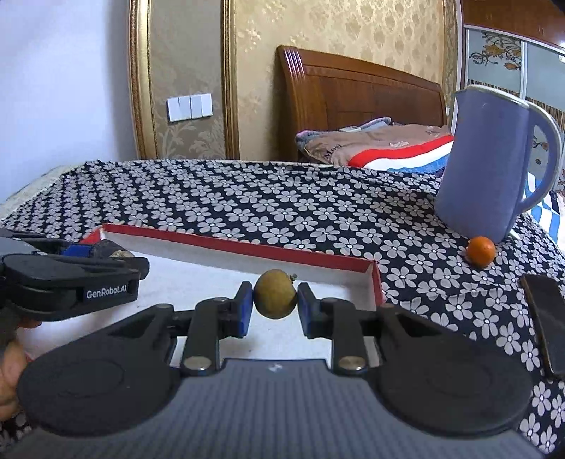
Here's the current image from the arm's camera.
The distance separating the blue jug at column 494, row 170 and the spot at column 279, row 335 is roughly 0.367 meters.
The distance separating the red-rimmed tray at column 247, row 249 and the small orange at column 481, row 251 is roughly 0.295 meters.
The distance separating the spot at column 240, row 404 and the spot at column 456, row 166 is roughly 0.437 meters.
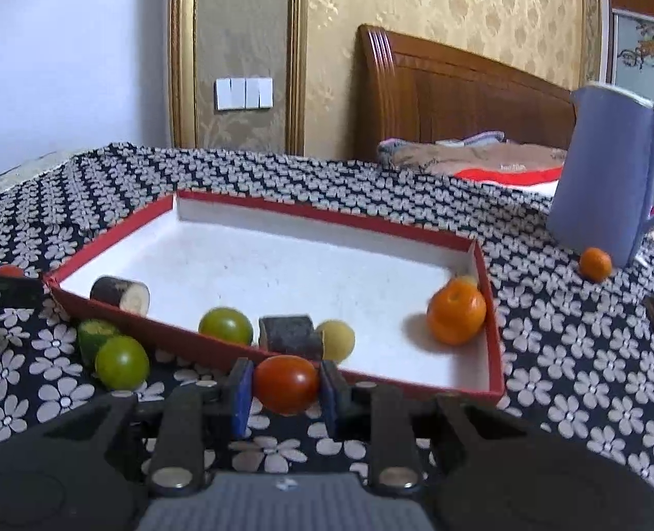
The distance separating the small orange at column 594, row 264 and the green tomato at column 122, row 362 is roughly 0.469 meters.
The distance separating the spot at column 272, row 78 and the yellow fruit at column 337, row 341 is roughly 1.037 meters.
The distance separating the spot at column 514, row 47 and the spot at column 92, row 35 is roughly 1.883 meters.
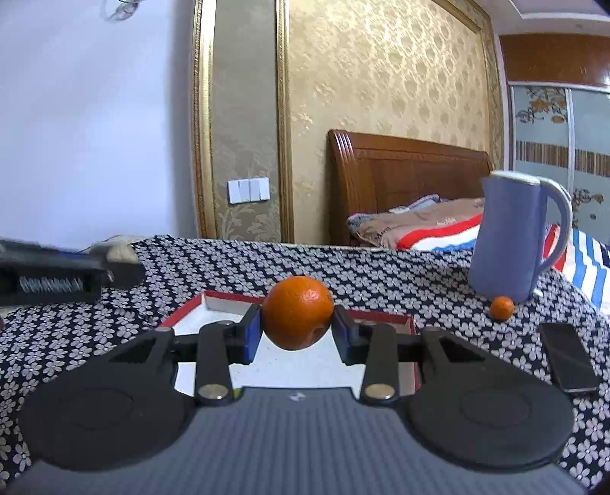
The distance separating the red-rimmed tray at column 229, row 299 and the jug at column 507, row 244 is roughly 0.491 meters.
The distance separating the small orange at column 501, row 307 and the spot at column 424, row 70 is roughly 1.818 meters.
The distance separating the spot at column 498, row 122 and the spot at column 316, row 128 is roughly 2.176 meters.
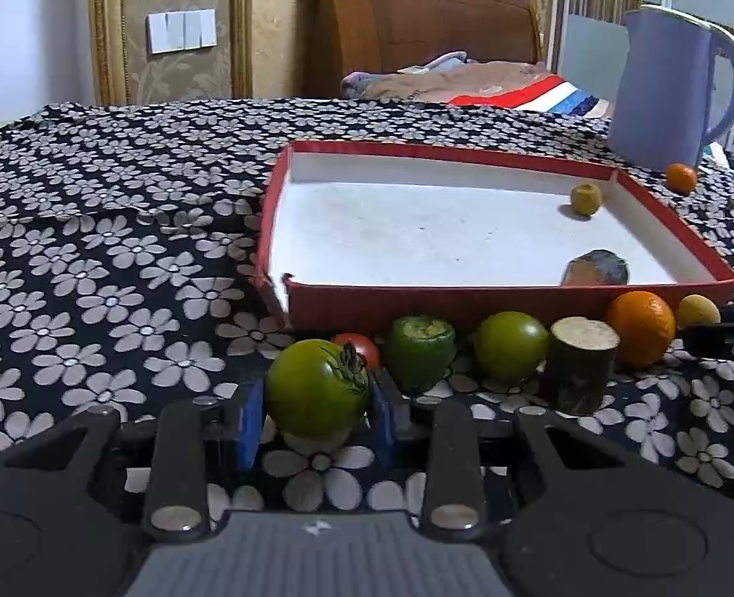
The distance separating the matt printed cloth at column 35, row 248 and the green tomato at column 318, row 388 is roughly 0.268 meters.
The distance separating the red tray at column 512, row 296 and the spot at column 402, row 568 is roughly 0.188 meters.
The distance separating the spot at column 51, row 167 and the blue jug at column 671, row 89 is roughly 0.773 meters.
